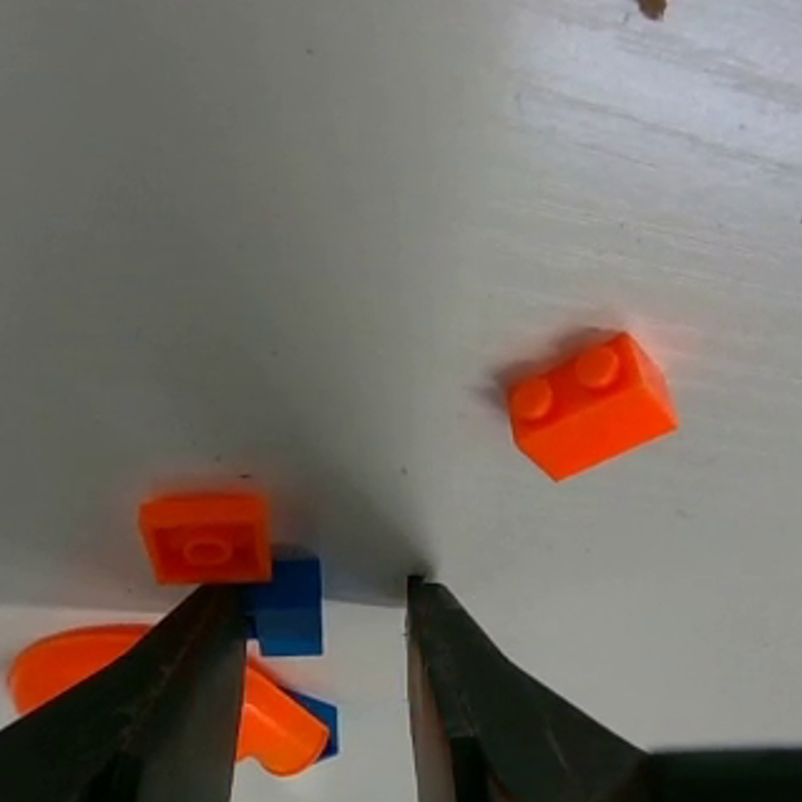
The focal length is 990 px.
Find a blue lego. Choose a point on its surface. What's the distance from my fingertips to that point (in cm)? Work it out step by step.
Where the fingertips would meet: at (321, 599), depth ≈ 14.9 cm
Blue lego: at (282, 607), depth ≈ 13.8 cm
Forward = object depth - fingertip depth = 13.8 - 14.9 = -1.1 cm
Right of the fingertips ≈ -0.5 cm
Down from the fingertips ≈ 0.0 cm
Total distance = √(forward² + right² + down²) = √((-1.1)² + (-0.5)² + 0.0²) = 1.2 cm
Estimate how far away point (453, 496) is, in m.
0.13
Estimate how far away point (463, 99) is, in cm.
8.2
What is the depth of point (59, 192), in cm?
8.7
